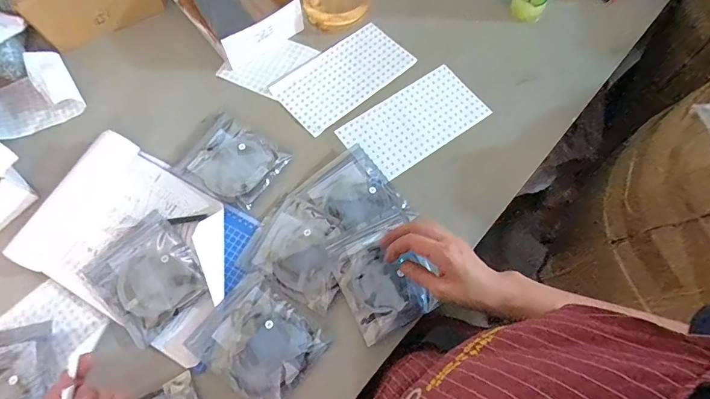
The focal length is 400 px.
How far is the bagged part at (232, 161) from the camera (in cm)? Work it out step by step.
Edge pixels: (198, 141), (268, 186)
True span ≈ 13.1 cm
Span in the image = √((268 − 198)² + (186 − 141)²) = 83 px
Depth = focal length × true span ÷ span in the image = 400 × 13.1 ÷ 83 = 63.1 cm
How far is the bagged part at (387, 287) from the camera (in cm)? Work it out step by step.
Edge pixels: (368, 225), (407, 324)
True span ≈ 14.6 cm
Span in the image = √((407 − 368)² + (324 − 225)²) = 106 px
Depth = focal length × true span ÷ span in the image = 400 × 14.6 ÷ 106 = 55.1 cm
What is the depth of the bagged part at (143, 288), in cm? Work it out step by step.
Edge pixels: (111, 312), (189, 246)
True span ≈ 14.1 cm
Span in the image = √((189 − 111)² + (312 − 246)²) = 102 px
Depth = focal length × true span ÷ span in the image = 400 × 14.1 ÷ 102 = 55.3 cm
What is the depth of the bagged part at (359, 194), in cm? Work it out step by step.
Edge pixels: (351, 146), (412, 219)
True span ≈ 14.1 cm
Span in the image = √((412 − 351)² + (219 − 146)²) = 95 px
Depth = focal length × true span ÷ span in the image = 400 × 14.1 ÷ 95 = 59.4 cm
